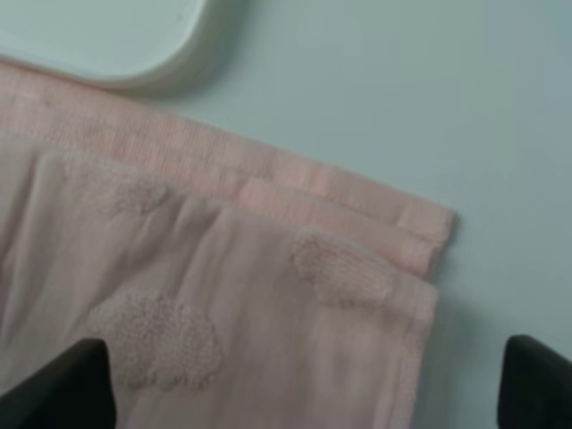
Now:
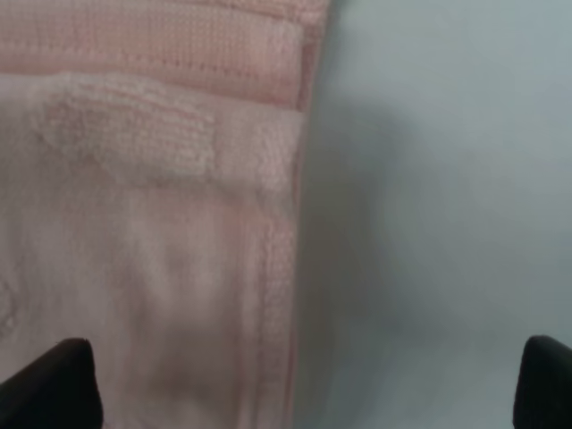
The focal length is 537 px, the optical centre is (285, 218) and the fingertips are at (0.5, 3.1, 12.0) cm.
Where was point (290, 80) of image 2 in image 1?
[421, 273]
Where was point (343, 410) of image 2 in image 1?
out of view
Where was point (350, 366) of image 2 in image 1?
out of view
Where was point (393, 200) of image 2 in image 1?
[474, 369]
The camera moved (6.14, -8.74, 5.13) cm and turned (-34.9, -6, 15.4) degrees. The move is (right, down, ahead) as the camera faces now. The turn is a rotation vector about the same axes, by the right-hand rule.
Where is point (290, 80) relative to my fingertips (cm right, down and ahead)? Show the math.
Match in image 1: (421, 273)
Lens distortion: small
Without the rotation = (421, 273) rotated by (34.9, 6, -15.4) degrees = (473, -140)
Shift in y = -140 - 80 = -220 px
Pixels from centre = -140 - 218 = -358 px
Depth = (focal length * move down - pixels from centre * move ahead) / shift = (537 * (-8.74) - (-358) * 5.13) / (-220) = (-4693.38 - (-1836.54)) / (-220) = -2856.84 / (-220) = 13.0 cm
Right of the camera = (x - centre x) * depth / focal length = (290 - 285) * 13.0 / 537 = 0.1 cm
Down from the camera = (y - centre y) * depth / focal length = (80 - 218) * 13.0 / 537 = -3.3 cm
Offset = (right, down, depth) - fingertips = (0.1, -3.3, 13.0) - (0.5, 3.1, 12.0) = (-0.4, -6.4, 1.0) cm
Would closing now pinch that exact spot? no
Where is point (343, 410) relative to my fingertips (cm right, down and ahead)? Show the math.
Match in image 1: out of view, so can't triangulate
Depth by eye: about 15.8 cm
Right of the camera = (x - centre x) * depth / focal length = (343 - 285) * 15.8 / 537 = 1.7 cm
Down from the camera = (y - centre y) * depth / focal length = (410 - 218) * 15.8 / 537 = 5.6 cm
Offset = (right, down, depth) - fingertips = (1.7, 5.6, 15.8) - (0.5, 3.1, 12.0) = (1.2, 2.5, 3.8) cm
Would closing now pinch that exact spot? no
